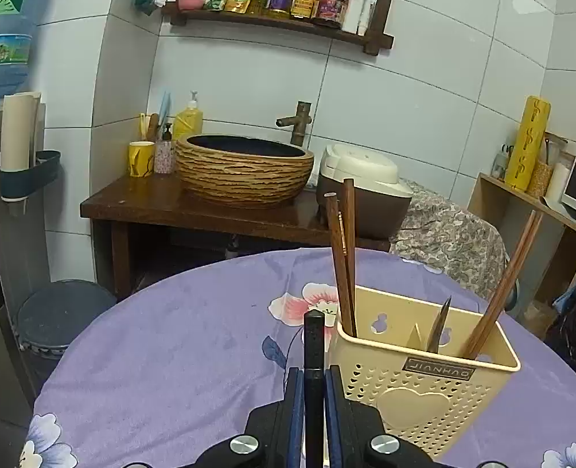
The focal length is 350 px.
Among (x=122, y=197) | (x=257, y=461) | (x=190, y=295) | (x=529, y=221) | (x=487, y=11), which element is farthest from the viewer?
(x=487, y=11)

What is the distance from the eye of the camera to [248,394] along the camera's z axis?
0.334m

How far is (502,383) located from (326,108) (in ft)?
3.671

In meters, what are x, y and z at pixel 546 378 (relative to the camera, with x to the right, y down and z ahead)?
(0.407, 0.213, 0.410)

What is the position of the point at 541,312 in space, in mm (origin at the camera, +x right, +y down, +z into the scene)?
(864, 240, 956)

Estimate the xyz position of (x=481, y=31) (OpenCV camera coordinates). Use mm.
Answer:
(714, -825, 1052)

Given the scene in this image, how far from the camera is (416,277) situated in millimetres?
623

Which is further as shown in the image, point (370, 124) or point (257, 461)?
point (370, 124)

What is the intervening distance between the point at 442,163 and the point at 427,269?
0.752 meters

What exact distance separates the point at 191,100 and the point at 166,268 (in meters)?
0.561

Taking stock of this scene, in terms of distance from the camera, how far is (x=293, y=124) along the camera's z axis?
110.5cm

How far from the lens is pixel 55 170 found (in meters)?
0.738

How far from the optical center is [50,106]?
0.738 meters

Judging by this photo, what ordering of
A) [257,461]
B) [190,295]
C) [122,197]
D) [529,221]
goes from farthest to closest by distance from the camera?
[122,197], [190,295], [529,221], [257,461]

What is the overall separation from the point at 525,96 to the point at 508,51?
0.672 ft

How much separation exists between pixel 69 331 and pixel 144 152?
1.915 feet

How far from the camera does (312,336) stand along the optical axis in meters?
0.115

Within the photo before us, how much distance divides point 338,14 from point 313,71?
235 millimetres

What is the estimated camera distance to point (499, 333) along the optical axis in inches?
9.61

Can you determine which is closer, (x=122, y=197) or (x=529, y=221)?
(x=529, y=221)

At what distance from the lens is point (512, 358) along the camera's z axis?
21.4 cm

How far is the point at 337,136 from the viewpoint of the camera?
1220 millimetres

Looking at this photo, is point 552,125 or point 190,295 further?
point 552,125
